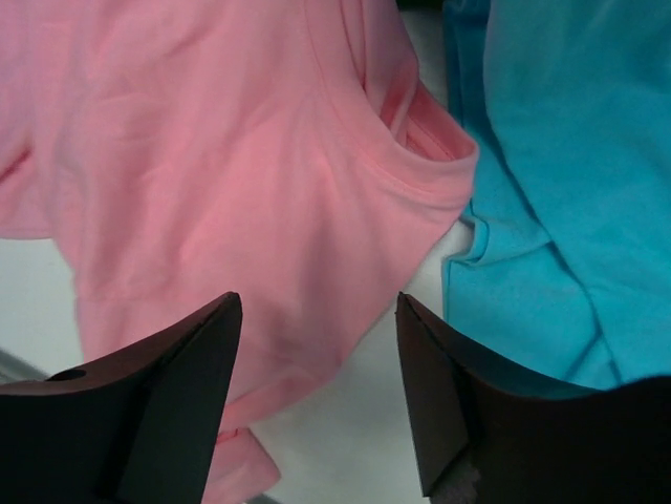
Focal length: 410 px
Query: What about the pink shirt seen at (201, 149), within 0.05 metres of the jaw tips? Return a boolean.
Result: false
